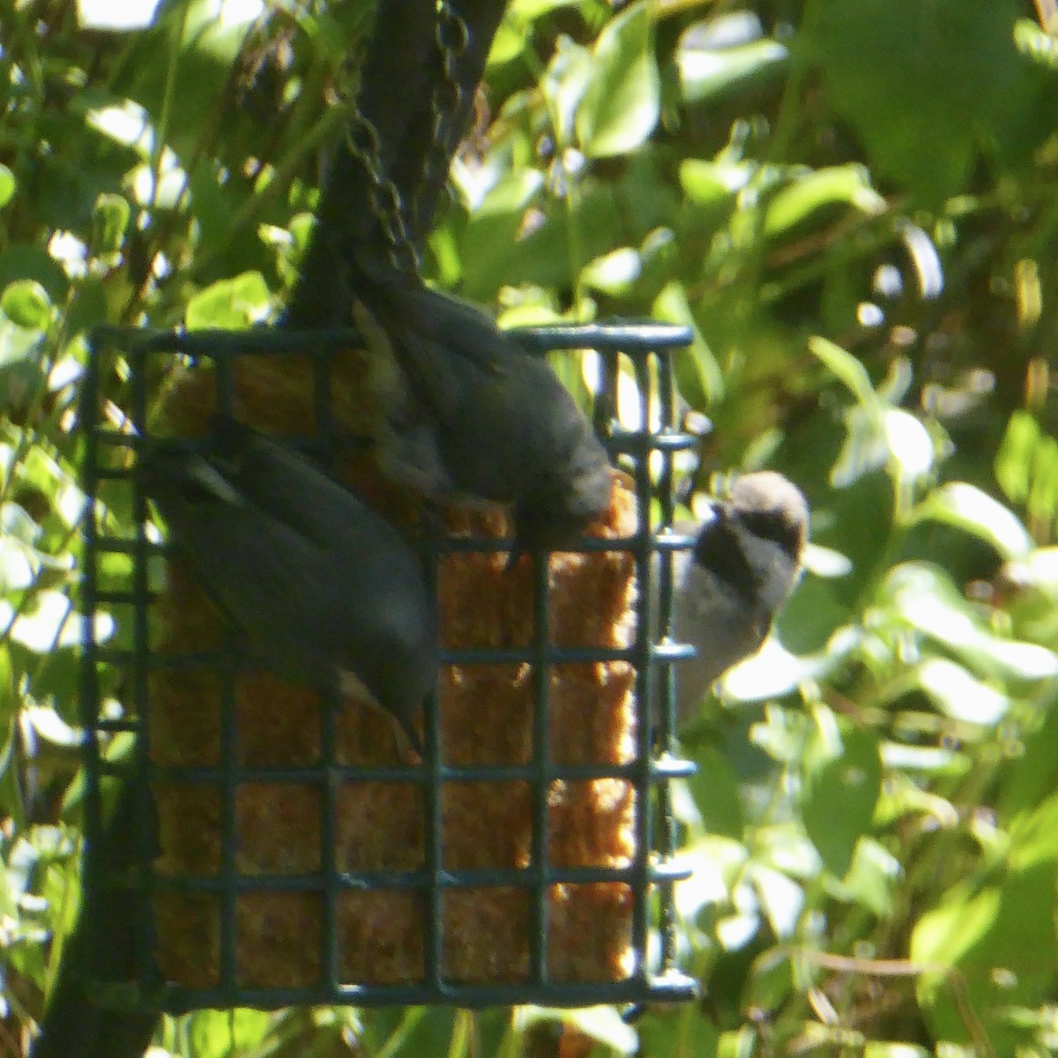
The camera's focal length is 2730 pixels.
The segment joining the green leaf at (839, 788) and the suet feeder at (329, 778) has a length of 17.5 centimeters.
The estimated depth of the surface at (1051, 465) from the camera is 80.3 centimeters.
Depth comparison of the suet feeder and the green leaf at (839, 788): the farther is the green leaf.
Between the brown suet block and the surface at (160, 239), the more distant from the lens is the surface at (160, 239).
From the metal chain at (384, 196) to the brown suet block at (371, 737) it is 11.2 centimeters.
